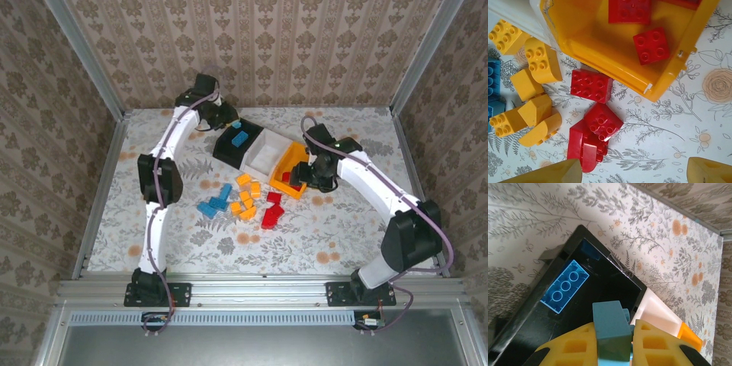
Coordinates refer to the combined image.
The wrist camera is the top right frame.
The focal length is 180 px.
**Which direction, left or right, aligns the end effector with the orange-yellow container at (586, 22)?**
left

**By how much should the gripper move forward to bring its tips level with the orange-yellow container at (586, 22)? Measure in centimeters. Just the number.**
14.1

